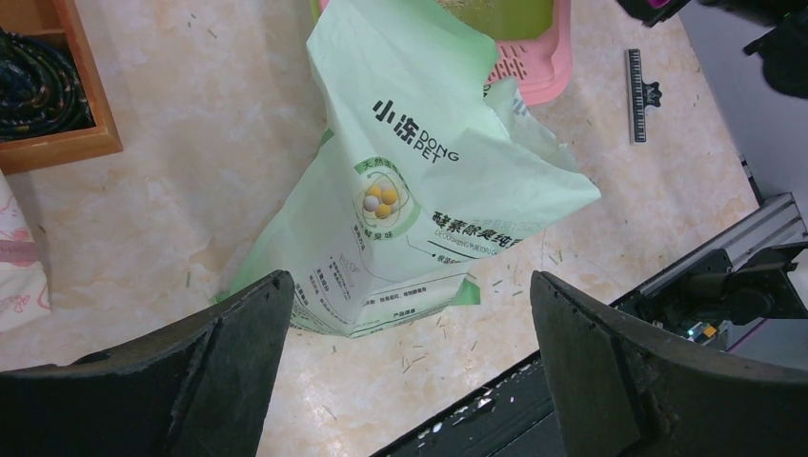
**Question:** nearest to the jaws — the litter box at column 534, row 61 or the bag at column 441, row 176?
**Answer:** Among the litter box and the bag at column 441, row 176, the end effector's fingertips are closer to the bag.

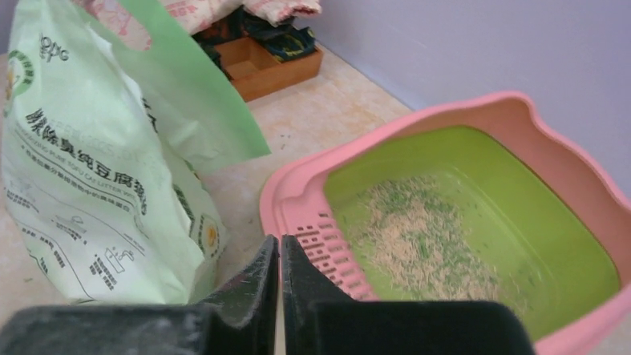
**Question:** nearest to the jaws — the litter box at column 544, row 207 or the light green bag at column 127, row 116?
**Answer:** Among the litter box and the light green bag, the end effector's fingertips are closer to the light green bag.

